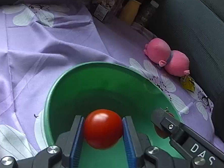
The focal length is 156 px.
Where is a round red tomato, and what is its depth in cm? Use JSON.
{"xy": [103, 128], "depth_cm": 10.5}
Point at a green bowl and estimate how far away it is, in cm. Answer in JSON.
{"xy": [94, 78], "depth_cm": 23.7}
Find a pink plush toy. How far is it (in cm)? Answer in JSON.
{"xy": [166, 60], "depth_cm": 49.4}
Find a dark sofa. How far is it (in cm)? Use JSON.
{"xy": [218, 37], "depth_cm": 53.1}
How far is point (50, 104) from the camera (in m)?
0.154
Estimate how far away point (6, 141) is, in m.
0.146
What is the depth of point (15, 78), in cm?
23.3
